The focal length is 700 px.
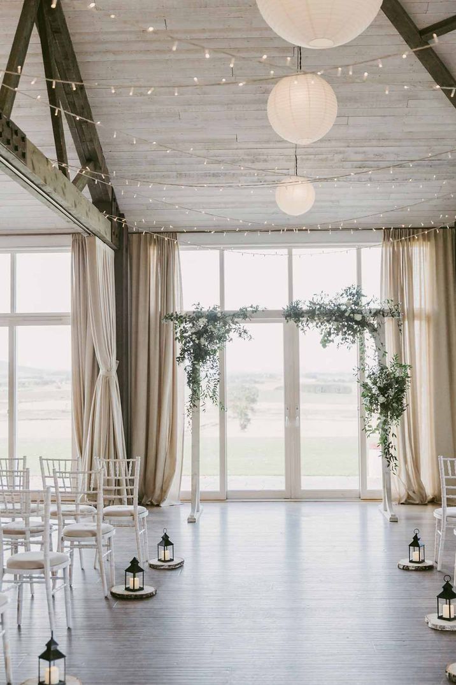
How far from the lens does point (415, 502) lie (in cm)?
873

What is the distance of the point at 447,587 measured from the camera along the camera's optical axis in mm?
4367

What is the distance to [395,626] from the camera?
4516 mm

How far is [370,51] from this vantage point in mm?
6562

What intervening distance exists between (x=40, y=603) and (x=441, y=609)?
9.43ft

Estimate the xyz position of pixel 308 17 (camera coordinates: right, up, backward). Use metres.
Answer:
(0.33, 1.33, -2.84)

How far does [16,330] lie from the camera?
9406 mm

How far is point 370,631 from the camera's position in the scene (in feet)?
14.6

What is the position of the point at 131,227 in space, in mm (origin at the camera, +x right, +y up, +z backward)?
(-1254, 1494, -9047)

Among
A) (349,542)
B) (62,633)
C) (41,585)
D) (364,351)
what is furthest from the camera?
(364,351)

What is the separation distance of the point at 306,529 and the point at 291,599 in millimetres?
2324

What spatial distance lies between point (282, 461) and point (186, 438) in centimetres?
131

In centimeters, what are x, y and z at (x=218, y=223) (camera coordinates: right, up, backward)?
(-12, 156, -912)

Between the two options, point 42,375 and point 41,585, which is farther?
point 42,375

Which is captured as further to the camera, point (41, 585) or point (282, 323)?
point (282, 323)

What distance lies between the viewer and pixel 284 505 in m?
8.74

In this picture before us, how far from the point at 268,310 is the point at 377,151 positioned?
2541 mm

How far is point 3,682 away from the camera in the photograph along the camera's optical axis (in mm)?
3744

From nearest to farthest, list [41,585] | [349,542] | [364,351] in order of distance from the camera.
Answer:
1. [41,585]
2. [349,542]
3. [364,351]

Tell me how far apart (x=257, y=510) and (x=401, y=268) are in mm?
3564

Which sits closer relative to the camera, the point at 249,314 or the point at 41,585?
the point at 41,585

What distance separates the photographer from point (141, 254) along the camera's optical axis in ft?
29.8

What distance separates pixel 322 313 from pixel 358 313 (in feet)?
1.41
